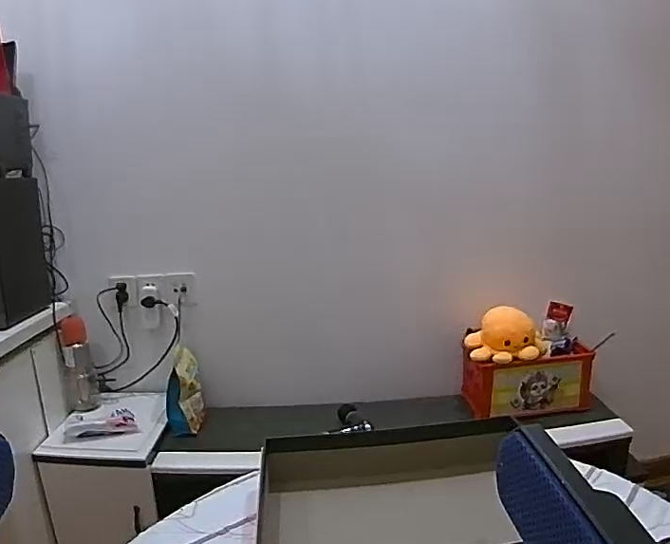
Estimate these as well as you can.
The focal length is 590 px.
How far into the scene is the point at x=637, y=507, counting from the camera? 1.6 feet
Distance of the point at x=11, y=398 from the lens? 3.8 feet
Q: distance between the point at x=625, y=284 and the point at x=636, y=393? 1.2 feet
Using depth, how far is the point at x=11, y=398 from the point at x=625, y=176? 5.7 feet
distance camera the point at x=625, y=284 5.3 feet
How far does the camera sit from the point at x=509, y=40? 4.9 feet
